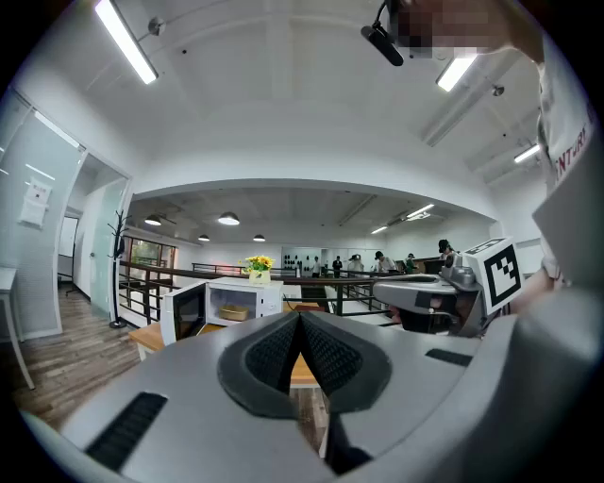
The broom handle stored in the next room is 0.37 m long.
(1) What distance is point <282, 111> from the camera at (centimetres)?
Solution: 160.4 cm
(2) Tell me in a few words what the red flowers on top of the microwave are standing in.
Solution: The flowers are yellow; a white pot.
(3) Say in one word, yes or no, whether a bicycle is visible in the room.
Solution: No
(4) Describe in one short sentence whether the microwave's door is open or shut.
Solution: The microwave's door is open.
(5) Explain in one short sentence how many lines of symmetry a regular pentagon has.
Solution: A regular pentagon has five lines of symmetry.
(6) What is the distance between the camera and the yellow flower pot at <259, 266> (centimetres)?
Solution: 73.9 cm
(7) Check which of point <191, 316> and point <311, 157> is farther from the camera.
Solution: point <311, 157>
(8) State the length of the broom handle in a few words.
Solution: 0.37 m
